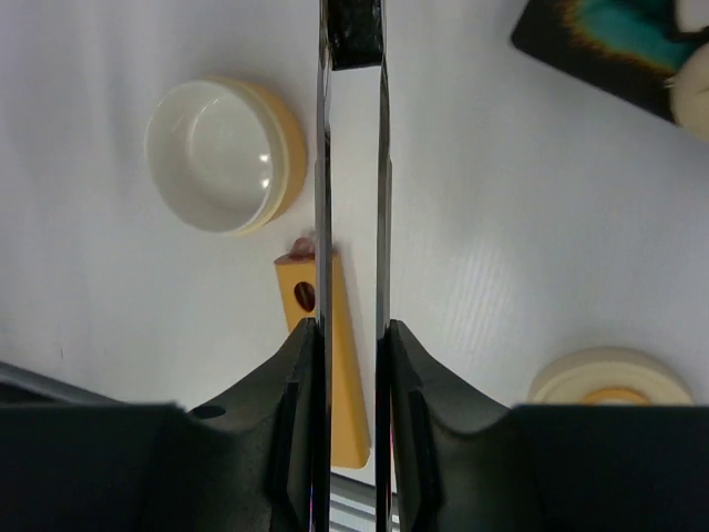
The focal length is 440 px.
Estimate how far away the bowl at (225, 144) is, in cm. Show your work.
Physical size ≈ 12.1 cm
Edges: (144, 145), (305, 166)
Size in pixels = √((305 − 144)² + (166 − 145)²) = 162 px
Depth = focal length × physical size ÷ size in pixels = 440 × 12.1 ÷ 162 = 32.9 cm
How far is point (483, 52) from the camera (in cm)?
28.6
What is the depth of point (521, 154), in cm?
29.8
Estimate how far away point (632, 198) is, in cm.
28.6
